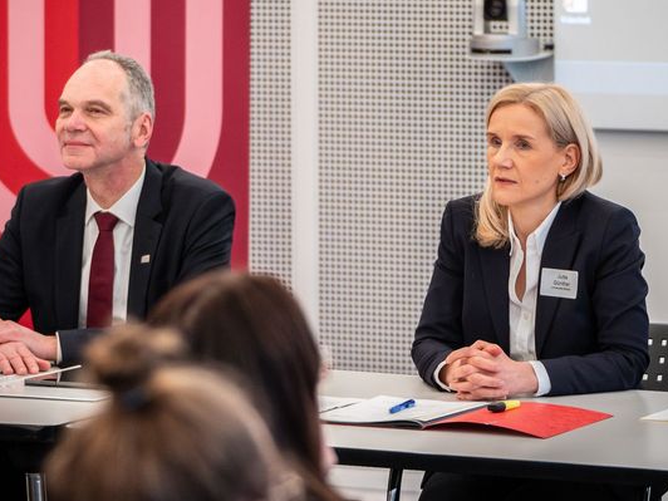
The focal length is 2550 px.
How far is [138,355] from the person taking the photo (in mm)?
2406

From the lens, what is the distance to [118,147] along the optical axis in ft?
25.6

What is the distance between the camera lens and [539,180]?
7.07 metres

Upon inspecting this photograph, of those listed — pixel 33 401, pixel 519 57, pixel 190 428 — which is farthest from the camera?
pixel 519 57

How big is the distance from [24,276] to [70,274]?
211 millimetres

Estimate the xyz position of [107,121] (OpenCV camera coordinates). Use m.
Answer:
(-0.70, -0.40, 7.83)

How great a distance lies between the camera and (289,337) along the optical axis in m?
3.31

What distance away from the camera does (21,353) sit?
22.2ft

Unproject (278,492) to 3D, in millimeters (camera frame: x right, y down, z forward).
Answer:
(-53, 230, 2416)

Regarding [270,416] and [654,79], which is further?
[654,79]

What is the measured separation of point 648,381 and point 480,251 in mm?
648

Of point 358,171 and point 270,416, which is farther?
point 358,171

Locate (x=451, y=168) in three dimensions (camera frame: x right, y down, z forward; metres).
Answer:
(0.48, -0.33, 10.42)

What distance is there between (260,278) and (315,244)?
7262 mm

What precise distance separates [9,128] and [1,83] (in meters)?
0.20

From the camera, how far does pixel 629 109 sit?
9.66 m

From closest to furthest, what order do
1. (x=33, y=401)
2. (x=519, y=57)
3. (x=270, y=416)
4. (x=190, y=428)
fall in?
1. (x=190, y=428)
2. (x=270, y=416)
3. (x=33, y=401)
4. (x=519, y=57)

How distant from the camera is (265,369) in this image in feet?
10.7

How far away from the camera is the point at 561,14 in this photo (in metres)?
9.70

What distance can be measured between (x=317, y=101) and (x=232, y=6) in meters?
0.55

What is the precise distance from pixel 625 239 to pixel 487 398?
917 mm

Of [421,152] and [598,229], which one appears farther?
[421,152]

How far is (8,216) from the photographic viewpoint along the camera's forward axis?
37.0 feet
